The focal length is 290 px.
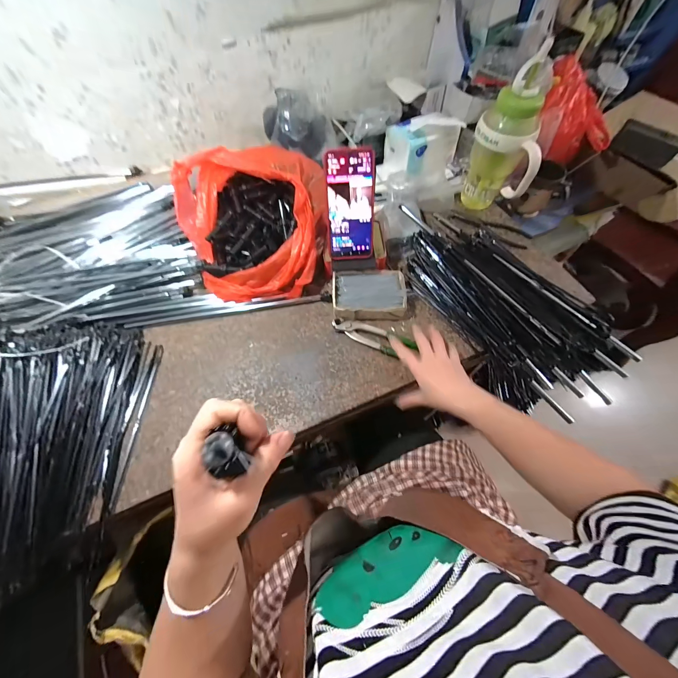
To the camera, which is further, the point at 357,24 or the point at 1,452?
the point at 357,24

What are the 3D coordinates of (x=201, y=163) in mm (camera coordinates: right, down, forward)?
(-240, -306, 515)

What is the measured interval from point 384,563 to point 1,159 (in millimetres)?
894

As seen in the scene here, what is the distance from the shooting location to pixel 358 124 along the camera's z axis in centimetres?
64.2

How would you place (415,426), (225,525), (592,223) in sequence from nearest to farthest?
(225,525) → (415,426) → (592,223)

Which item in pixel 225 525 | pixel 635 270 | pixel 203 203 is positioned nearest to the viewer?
pixel 225 525

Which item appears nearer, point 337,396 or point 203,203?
point 337,396

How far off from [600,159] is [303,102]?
0.812 m

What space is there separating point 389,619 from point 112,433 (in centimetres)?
44.7

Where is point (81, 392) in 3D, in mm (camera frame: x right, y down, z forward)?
(-381, 78, 436)

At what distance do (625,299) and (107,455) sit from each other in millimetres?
1702

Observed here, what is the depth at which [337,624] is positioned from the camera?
0.211 meters

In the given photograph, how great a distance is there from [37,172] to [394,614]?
90.3 centimetres

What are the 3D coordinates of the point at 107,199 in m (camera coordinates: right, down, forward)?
(-0.505, -0.304, 0.642)

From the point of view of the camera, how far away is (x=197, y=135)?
64.3cm

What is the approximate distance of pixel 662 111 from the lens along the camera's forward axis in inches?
35.79

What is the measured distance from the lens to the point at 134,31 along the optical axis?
1.606 feet

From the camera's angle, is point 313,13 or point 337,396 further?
point 313,13

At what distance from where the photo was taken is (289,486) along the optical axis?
2.435 ft

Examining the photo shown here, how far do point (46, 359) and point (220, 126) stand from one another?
56.8 centimetres

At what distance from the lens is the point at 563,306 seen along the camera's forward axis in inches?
19.51

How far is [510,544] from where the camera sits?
0.733 ft

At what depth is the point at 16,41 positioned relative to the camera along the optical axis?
1.470 ft
